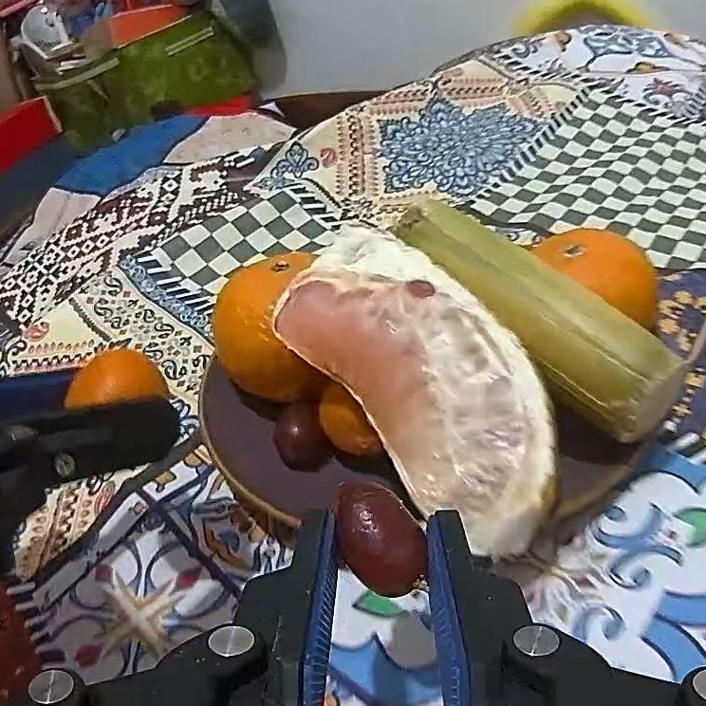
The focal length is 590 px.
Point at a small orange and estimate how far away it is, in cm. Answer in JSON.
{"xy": [604, 262], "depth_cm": 20.5}
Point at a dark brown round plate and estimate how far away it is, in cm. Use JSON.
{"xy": [235, 420], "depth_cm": 23.1}
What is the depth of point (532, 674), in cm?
7.1
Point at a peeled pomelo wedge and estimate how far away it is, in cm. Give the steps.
Location: (451, 395)
Endpoints: (378, 433), (506, 329)
Size in the image = sqrt((506 - 378)^2 + (433 - 329)^2) = 165 px
Actual size ≈ 4.8 cm
Depth = focal length * actual size / size in the image = 590 * 4.8 / 165 = 17.2 cm
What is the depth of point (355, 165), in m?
0.39
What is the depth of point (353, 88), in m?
1.51
